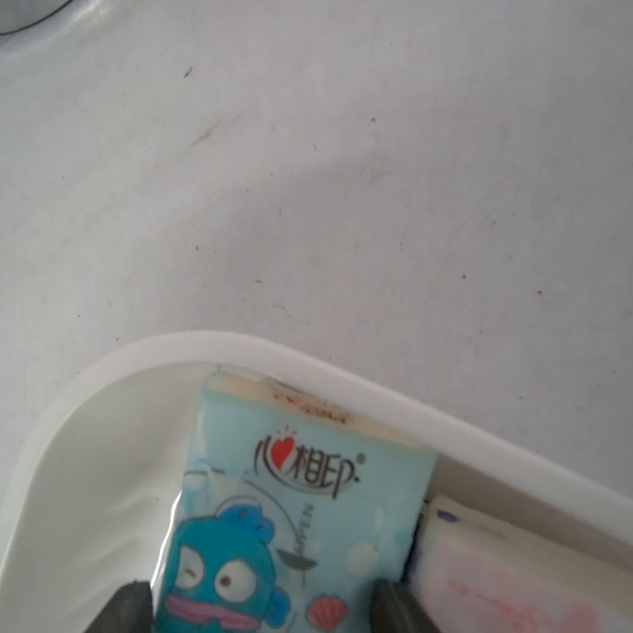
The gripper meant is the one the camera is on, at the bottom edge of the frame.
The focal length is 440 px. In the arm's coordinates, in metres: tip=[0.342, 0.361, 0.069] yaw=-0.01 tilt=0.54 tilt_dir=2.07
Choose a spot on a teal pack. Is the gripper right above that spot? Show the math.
Teal pack: at (305, 508)
Where the gripper would land: (267, 608)
Offset right in the image ~ 0.009 m
Offset up in the image ~ 0.021 m
Image right, in the arm's axes = (cos(yaw), sin(yaw)) = (cos(-0.01), sin(-0.01)) = (1.000, -0.010)
Image up, in the arm's axes = (-sin(yaw), cos(yaw)) = (0.010, 1.000)
Move = offset right * image right + offset up * image up = 0.009 * (1.000, -0.010) + 0.021 * (0.010, 1.000) = (0.009, 0.021) m
New position = tip + move = (0.342, 0.361) + (0.009, 0.021) = (0.351, 0.382) m
Length of the move = sqrt(0.009**2 + 0.021**2) = 0.023 m
Lined up (within 0.02 m)? 0.023 >= 0.02, so no
